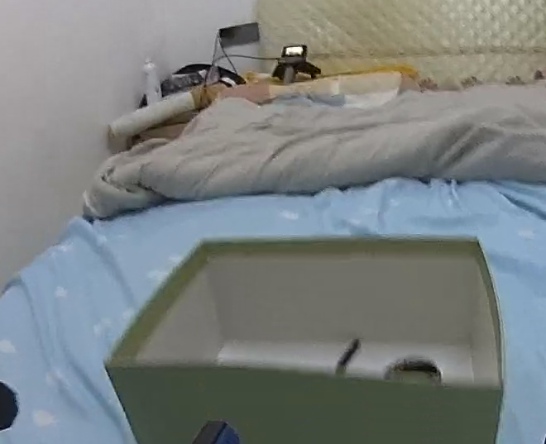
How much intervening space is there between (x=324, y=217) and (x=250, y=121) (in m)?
0.533

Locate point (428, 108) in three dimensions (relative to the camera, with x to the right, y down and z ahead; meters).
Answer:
(0.355, -0.274, 1.140)

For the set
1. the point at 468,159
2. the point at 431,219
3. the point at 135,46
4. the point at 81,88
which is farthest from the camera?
the point at 135,46

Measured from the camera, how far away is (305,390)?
0.263 meters

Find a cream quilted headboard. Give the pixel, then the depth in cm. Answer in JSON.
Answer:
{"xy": [482, 13], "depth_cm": 160.2}

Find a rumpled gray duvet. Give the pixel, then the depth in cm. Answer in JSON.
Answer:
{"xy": [474, 141], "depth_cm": 76.2}

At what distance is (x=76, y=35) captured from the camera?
59.13 inches

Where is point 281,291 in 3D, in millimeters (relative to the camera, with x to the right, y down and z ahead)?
(7, 60, 440)

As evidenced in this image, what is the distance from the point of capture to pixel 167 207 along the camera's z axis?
906mm

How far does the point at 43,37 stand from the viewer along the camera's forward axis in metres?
1.352

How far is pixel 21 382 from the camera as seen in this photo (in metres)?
0.479

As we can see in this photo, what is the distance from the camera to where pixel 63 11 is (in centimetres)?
142.3

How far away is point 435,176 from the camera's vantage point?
0.798 meters

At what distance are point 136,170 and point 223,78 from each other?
1117 mm

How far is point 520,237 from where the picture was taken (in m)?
0.574

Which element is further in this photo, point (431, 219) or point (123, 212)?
point (123, 212)

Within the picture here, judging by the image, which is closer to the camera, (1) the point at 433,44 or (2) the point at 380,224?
(2) the point at 380,224

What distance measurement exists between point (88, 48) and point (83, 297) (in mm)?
1220

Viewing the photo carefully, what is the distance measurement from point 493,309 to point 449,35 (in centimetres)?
162.4
